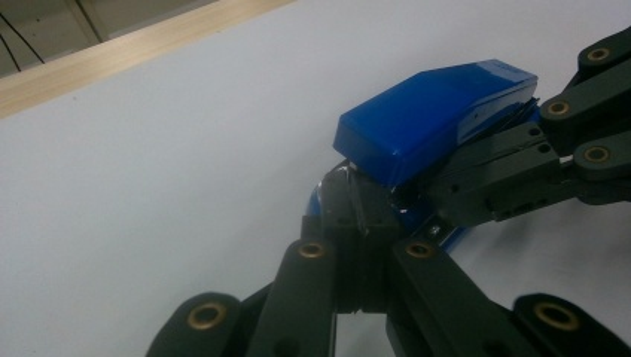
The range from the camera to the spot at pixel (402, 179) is 9 centimeters.
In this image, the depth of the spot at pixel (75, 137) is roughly 18 centimeters.
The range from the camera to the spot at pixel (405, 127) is 9 centimeters.
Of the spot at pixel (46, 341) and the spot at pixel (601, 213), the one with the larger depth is the spot at pixel (601, 213).
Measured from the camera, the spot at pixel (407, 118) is 9 centimeters away.
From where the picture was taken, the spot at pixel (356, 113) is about 9 centimeters away.
